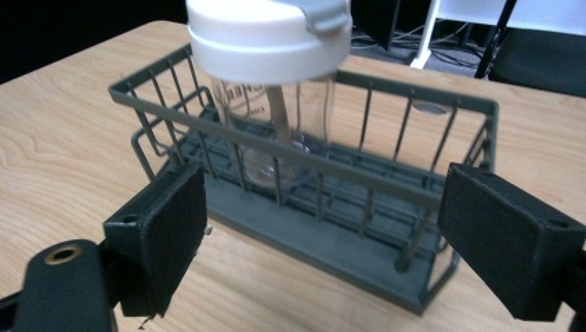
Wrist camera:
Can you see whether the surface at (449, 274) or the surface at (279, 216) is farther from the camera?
the surface at (279, 216)
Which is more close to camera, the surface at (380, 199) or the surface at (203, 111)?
the surface at (380, 199)
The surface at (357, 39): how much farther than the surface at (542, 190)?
167.2 centimetres
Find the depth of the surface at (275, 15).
12.1 centimetres
